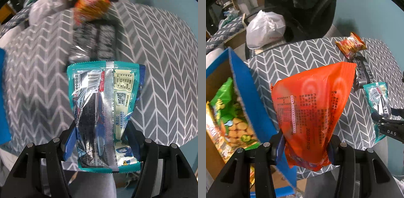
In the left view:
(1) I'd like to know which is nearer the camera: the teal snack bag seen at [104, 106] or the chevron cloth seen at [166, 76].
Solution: the teal snack bag
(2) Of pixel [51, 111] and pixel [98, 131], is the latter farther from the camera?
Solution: nope
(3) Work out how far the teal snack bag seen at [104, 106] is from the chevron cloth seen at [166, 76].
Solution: 0.112 metres
